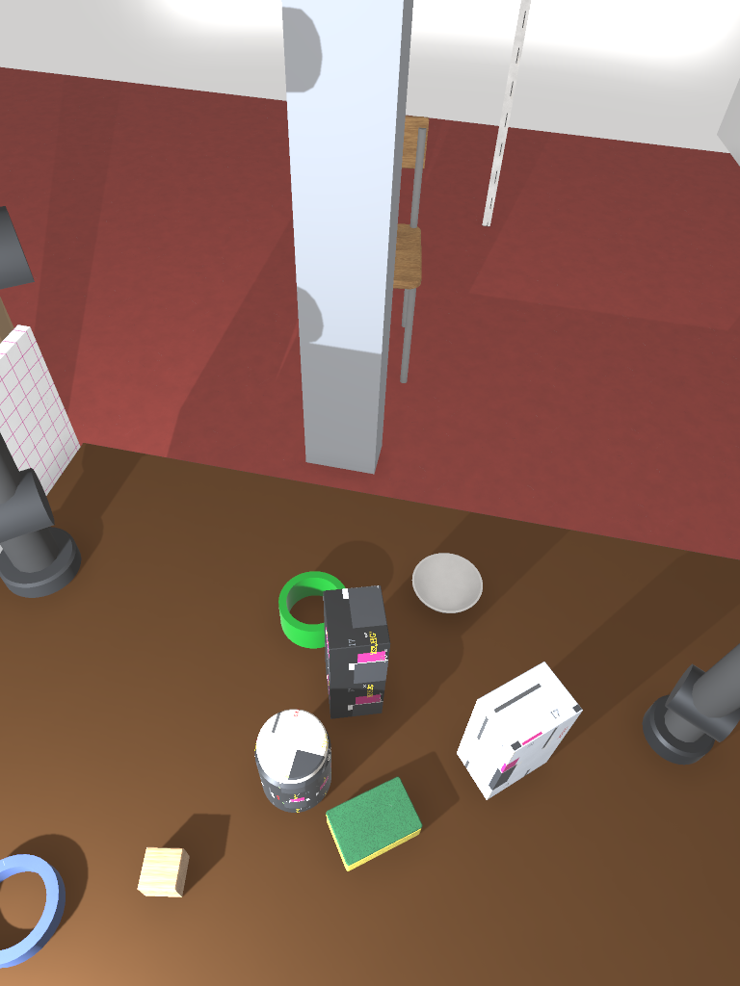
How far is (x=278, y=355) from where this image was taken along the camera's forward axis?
2763mm

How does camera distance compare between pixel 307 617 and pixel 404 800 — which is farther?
pixel 307 617

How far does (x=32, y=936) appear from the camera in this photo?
681 millimetres

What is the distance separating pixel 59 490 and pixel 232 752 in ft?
1.789

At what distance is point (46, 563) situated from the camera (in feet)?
3.133

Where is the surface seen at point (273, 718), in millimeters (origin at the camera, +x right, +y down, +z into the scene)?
(-109, 254, 745)

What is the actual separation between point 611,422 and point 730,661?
80.26 inches

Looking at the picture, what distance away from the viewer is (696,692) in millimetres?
759

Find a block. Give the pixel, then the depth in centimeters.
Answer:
(164, 871), 70.9 centimeters

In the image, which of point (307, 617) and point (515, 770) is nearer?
point (515, 770)

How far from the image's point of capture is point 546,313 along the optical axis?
9.958 feet

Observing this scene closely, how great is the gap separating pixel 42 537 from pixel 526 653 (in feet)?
2.292

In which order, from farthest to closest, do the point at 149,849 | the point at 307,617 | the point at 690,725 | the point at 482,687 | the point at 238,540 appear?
the point at 238,540, the point at 307,617, the point at 482,687, the point at 690,725, the point at 149,849

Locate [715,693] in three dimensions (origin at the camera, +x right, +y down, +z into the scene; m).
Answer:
(0.373, 0.217, 0.715)

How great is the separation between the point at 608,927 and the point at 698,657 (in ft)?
1.263

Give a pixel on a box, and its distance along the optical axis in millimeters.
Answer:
[516, 729], 696 millimeters

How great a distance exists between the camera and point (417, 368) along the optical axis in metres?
2.743

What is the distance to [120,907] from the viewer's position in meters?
0.721

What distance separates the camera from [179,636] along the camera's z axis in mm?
933
